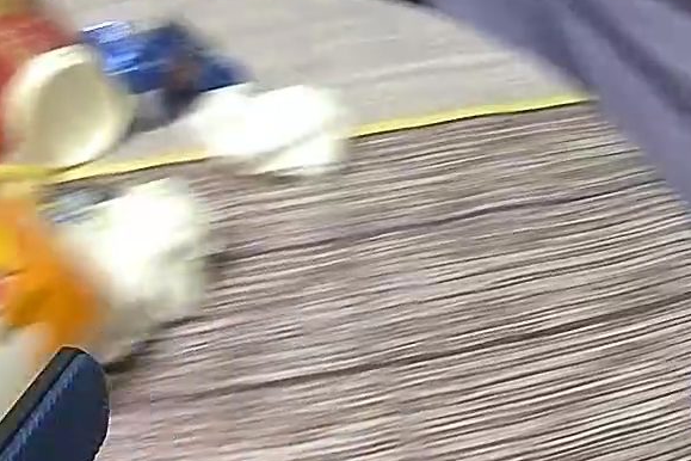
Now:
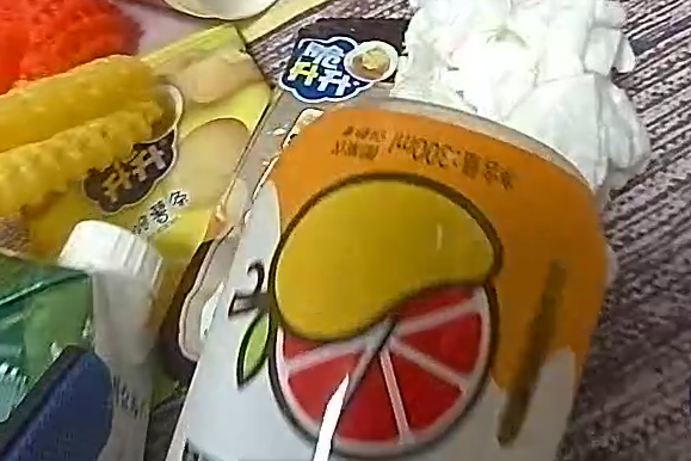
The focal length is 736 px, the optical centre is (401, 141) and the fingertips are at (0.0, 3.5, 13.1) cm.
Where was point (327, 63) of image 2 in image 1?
[68, 207]
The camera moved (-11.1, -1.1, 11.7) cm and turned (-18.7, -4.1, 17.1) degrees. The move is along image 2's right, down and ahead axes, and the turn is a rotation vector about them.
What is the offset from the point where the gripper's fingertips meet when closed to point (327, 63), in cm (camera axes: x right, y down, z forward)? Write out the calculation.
In image 1: (68, 207)
Lens distortion: too large to triangulate
Depth ≈ 21.5 cm
Right of the camera = (x - centre x) * depth / focal length = (327 - 401) * 21.5 / 736 = -2.2 cm
Down from the camera = (y - centre y) * depth / focal length = (63 - 141) * 21.5 / 736 = -2.3 cm
From the fingertips = (right, down, depth) - fingertips = (-2.2, -2.3, 21.5) - (0.0, 3.5, 13.1) = (-2.2, -5.8, 8.4) cm
Would the fingertips close on that exact spot? no
